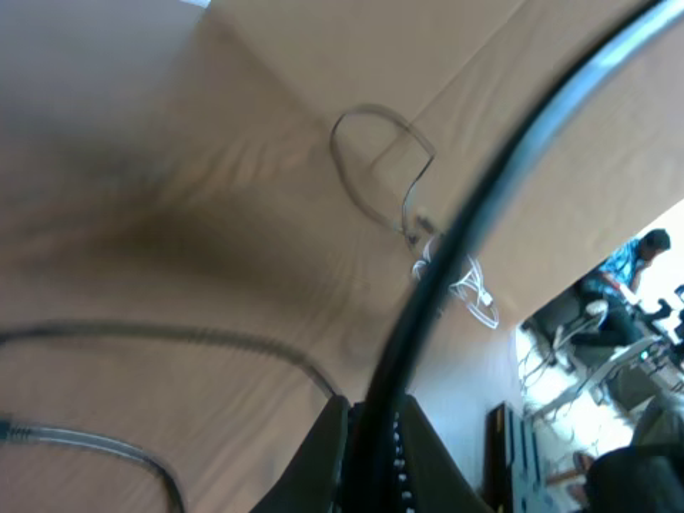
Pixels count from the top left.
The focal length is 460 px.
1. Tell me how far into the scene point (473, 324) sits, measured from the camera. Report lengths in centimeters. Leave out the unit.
69.2
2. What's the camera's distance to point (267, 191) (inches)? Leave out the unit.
21.0
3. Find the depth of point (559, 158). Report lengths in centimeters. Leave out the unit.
75.2
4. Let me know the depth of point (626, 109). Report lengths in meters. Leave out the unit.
0.698
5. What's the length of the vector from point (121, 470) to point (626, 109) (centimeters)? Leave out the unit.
80.0
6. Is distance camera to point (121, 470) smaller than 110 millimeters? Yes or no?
no
